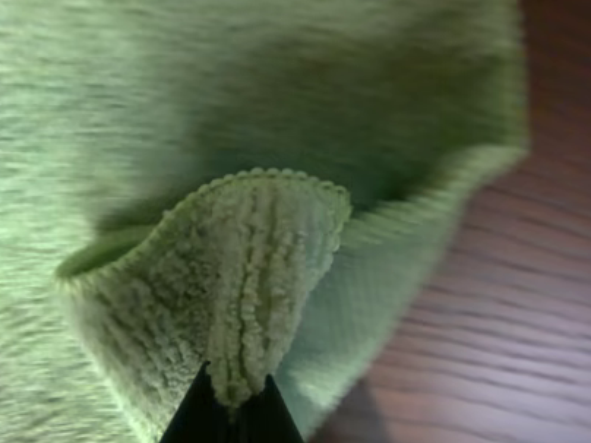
How far does the camera sit from pixel 190,146?
A: 4.5 cm B: 9.6 cm
=> B
is pixel 27,107 closer than 20 cm to the camera
A: No B: Yes
=> B
I want to know how far pixel 547,313 is from the camera.
A: 22.1 cm B: 13.7 cm C: 35.7 cm D: 57.7 cm
=> B
How far into the scene is pixel 297,293, counting from the camera?
A: 10.0 cm B: 4.8 cm
=> A
Which is nearer to us in this shot, pixel 515,369 or pixel 364,173?
A: pixel 515,369 B: pixel 364,173
=> B
I want to know how far pixel 531,158 is from the camera.
A: 20.0 cm B: 34.7 cm C: 11.5 cm D: 60.2 cm
=> C
Measure pixel 547,313 to pixel 297,293, straight line.
A: 14.3 cm B: 4.2 cm C: 26.6 cm D: 7.7 cm
=> D
Let me check the distance from pixel 364,173 to pixel 190,146.
A: 3.8 cm B: 18.9 cm C: 11.1 cm D: 6.5 cm
=> A
